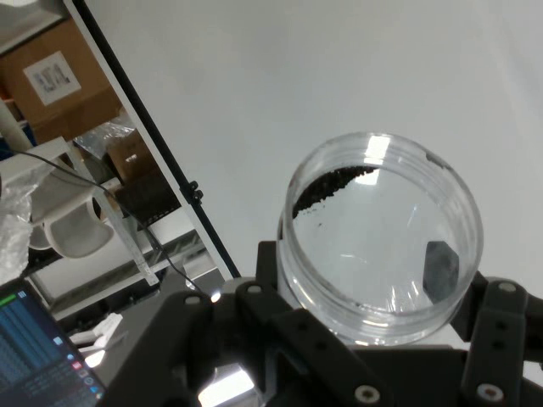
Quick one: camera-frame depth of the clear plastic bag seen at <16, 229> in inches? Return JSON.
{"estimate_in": 67.8}
